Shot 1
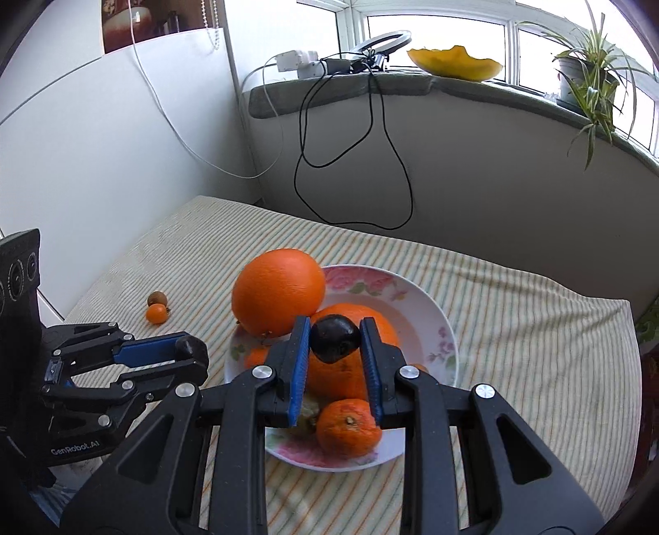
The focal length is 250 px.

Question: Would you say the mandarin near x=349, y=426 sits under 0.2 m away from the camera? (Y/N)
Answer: Y

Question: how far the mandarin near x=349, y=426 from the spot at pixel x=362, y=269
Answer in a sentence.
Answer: The Euclidean distance from the mandarin near x=349, y=426 to the spot at pixel x=362, y=269 measures 0.143 m.

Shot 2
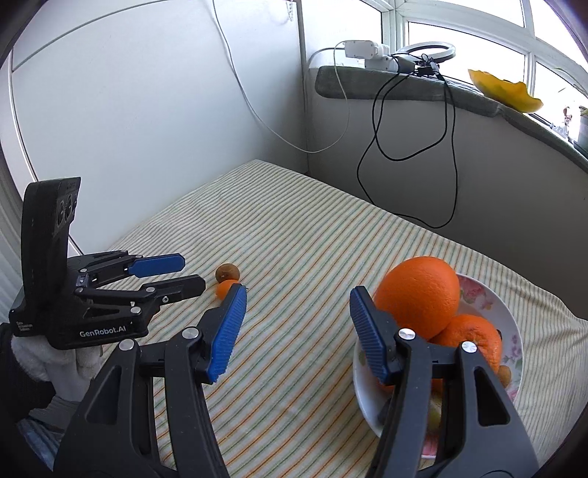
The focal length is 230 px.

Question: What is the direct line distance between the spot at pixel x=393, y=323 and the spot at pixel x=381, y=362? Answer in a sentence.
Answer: The real-world distance between the spot at pixel x=393, y=323 and the spot at pixel x=381, y=362 is approximately 0.021 m.

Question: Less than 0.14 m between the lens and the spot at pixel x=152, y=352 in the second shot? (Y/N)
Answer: Y

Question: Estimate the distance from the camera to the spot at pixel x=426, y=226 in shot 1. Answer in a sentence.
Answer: The depth of the spot at pixel x=426, y=226 in shot 1 is 0.493 m.

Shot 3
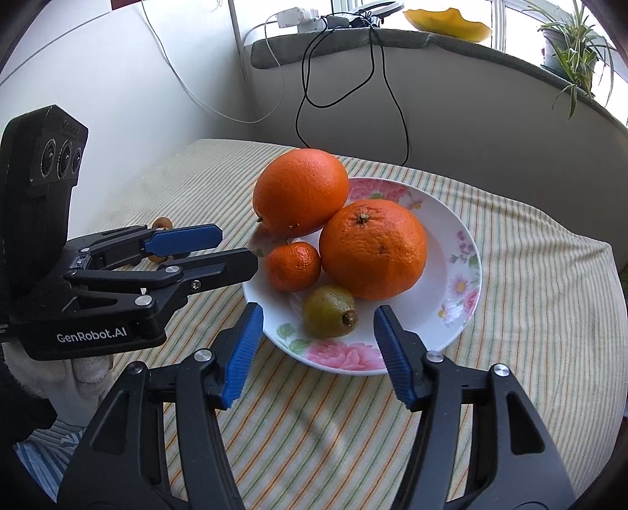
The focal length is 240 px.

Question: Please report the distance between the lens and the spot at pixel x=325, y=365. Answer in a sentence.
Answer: In this image, the depth of the spot at pixel x=325, y=365 is roughly 0.118 m.

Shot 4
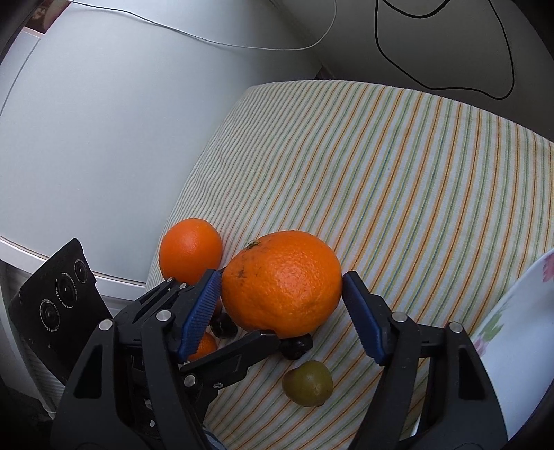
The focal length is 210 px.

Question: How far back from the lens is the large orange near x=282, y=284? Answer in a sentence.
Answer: The large orange near x=282, y=284 sits 0.094 m from the camera.

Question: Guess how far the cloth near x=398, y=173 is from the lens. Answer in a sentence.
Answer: The distance from the camera to the cloth near x=398, y=173 is 0.120 m.

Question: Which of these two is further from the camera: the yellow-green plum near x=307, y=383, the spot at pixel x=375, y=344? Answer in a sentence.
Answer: Of the yellow-green plum near x=307, y=383 and the spot at pixel x=375, y=344, the camera is farther from the yellow-green plum near x=307, y=383.

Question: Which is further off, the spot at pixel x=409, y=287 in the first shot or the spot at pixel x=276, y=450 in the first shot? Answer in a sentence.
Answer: Of the spot at pixel x=409, y=287 in the first shot and the spot at pixel x=276, y=450 in the first shot, the one with the larger depth is the spot at pixel x=409, y=287 in the first shot.

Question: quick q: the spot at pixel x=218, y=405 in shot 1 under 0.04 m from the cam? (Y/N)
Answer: N

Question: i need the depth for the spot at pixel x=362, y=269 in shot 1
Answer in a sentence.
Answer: The camera sees the spot at pixel x=362, y=269 in shot 1 at a depth of 0.232 m.

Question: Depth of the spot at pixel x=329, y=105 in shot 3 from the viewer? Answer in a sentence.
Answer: The camera's distance to the spot at pixel x=329, y=105 in shot 3 comes out to 0.460 m.

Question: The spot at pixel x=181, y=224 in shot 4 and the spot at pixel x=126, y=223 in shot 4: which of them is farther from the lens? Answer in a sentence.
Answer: Given the spot at pixel x=181, y=224 in shot 4 and the spot at pixel x=126, y=223 in shot 4, the farther one from the lens is the spot at pixel x=126, y=223 in shot 4.

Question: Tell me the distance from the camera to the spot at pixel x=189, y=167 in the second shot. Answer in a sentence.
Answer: From the lens, the spot at pixel x=189, y=167 in the second shot is about 0.385 m away.

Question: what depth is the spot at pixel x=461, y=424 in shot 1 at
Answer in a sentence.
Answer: The scene depth at the spot at pixel x=461, y=424 in shot 1 is 0.061 m.

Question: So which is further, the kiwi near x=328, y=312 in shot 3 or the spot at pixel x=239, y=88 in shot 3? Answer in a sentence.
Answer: Comparing the kiwi near x=328, y=312 in shot 3 with the spot at pixel x=239, y=88 in shot 3, the object at greater depth is the spot at pixel x=239, y=88 in shot 3.

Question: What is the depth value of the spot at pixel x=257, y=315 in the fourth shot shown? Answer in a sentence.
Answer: The spot at pixel x=257, y=315 in the fourth shot shown lies at roughly 0.094 m from the camera.

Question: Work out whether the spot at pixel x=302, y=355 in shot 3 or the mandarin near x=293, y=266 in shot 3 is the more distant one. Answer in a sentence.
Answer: Given the spot at pixel x=302, y=355 in shot 3 and the mandarin near x=293, y=266 in shot 3, the farther one from the lens is the mandarin near x=293, y=266 in shot 3.

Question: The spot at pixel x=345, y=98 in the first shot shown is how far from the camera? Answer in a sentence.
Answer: The scene depth at the spot at pixel x=345, y=98 in the first shot shown is 0.394 m.

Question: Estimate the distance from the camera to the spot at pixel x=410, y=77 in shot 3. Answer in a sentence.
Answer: In camera coordinates, the spot at pixel x=410, y=77 in shot 3 has a depth of 0.337 m.

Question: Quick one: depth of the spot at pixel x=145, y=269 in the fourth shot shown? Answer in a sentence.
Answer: The distance from the camera to the spot at pixel x=145, y=269 in the fourth shot shown is 0.324 m.

